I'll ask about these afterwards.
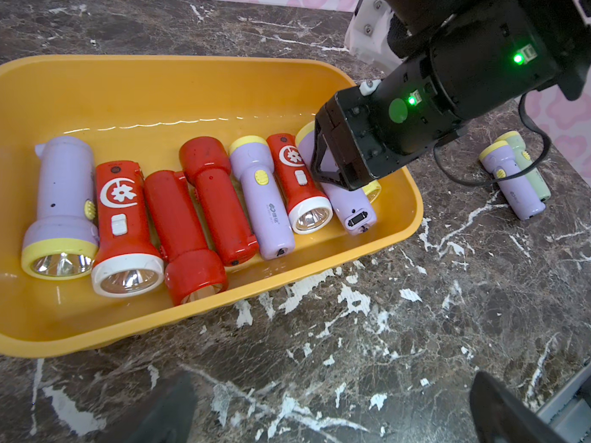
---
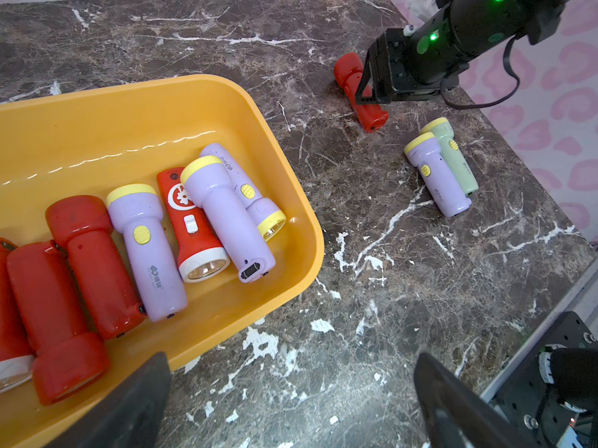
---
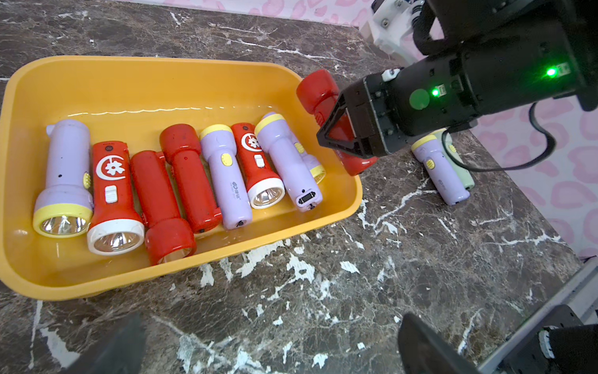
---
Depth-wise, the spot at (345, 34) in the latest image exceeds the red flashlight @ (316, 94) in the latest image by 400 mm.
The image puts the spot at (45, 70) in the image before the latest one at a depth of 304 mm.
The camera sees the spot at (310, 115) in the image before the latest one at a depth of 392 mm.
